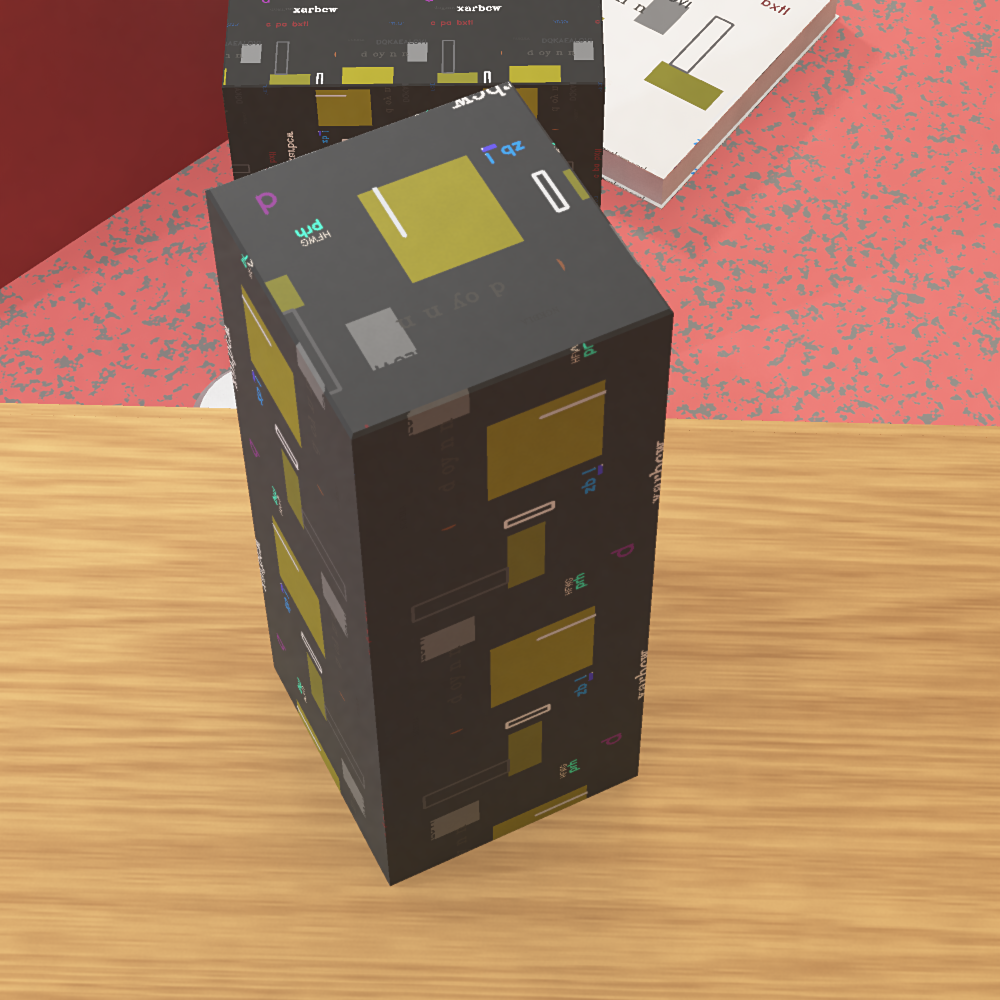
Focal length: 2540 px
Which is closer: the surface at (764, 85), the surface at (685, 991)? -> The surface at (685, 991)
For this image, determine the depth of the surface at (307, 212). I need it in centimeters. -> 51.5 cm
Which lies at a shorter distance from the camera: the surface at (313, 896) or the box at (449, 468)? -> The box at (449, 468)
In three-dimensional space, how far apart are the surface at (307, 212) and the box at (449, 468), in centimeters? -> 6.1 cm
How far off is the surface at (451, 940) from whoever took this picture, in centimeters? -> 62.2 cm
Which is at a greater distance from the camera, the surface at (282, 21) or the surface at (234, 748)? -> The surface at (282, 21)
